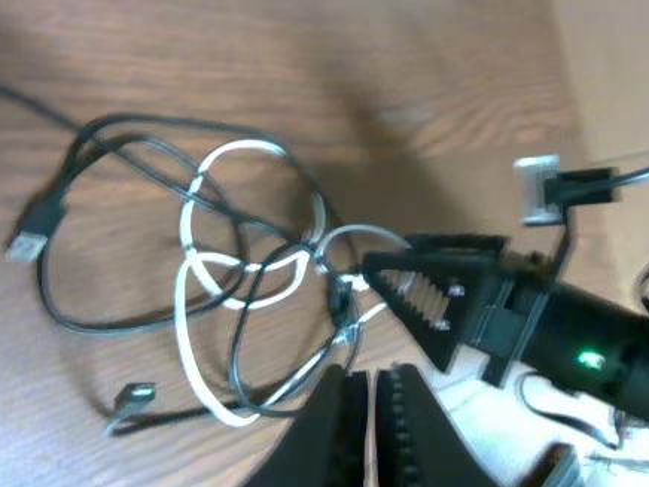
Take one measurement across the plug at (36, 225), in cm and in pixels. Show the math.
Real size ≈ 3.6 cm
Opposite edges: (14, 260), (54, 199)
Size in the image = √((54 − 14)² + (260 − 199)²) = 73 px
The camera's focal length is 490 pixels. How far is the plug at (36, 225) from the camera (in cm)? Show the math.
Depth = focal length × real size ÷ size in the image = 490 × 3.6 ÷ 73 = 24.2 cm
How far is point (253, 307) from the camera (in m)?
0.335
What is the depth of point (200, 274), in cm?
31.2
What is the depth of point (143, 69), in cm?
30.7
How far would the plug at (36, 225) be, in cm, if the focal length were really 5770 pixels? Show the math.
Depth = focal length × real size ÷ size in the image = 5770 × 3.6 ÷ 73 = 284.5 cm
